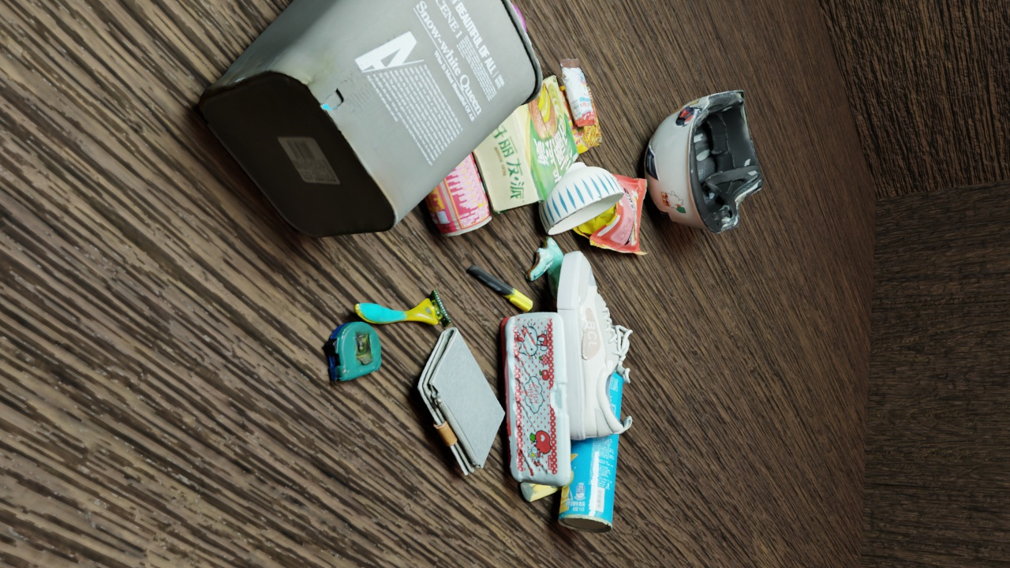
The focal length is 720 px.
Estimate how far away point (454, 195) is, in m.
0.761
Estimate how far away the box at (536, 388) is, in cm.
88.0
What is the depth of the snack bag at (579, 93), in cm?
100.2
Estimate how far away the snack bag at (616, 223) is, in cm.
112.3
